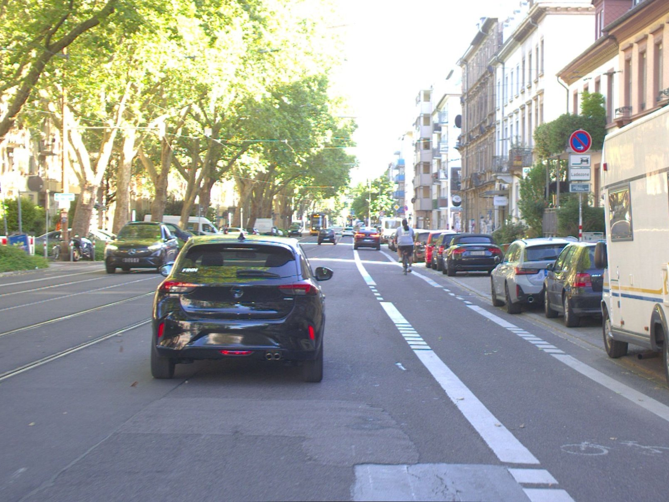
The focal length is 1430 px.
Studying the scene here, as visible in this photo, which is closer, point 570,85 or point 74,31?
point 74,31

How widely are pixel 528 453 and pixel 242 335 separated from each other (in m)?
3.82

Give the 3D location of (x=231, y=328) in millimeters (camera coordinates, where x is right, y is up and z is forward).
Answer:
(-943, -706, 13199)

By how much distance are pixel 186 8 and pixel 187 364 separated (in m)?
39.1

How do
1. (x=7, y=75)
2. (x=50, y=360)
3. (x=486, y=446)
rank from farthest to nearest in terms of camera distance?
1. (x=7, y=75)
2. (x=50, y=360)
3. (x=486, y=446)

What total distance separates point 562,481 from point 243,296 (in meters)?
4.80

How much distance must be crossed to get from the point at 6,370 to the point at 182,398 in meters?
2.84

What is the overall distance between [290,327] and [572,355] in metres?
6.36

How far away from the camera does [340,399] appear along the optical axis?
42.8 feet

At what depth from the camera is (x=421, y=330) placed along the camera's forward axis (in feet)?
72.9

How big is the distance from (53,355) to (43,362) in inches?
37.3

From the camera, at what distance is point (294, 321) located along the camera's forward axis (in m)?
13.4

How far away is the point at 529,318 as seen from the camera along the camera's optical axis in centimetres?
2666

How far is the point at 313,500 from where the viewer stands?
322 inches

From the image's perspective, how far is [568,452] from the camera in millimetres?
10172

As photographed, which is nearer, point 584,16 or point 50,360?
point 50,360

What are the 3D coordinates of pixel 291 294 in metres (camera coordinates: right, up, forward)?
(-0.40, -0.40, 13.27)

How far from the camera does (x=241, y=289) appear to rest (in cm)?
1315

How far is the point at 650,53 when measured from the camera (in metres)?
47.3

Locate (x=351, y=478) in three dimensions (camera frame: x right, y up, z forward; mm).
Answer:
(104, -1404, 8906)

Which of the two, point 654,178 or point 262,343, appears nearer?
point 262,343

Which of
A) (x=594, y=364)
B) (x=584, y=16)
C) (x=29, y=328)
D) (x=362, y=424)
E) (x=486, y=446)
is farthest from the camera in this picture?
(x=584, y=16)

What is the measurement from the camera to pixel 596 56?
55805 millimetres
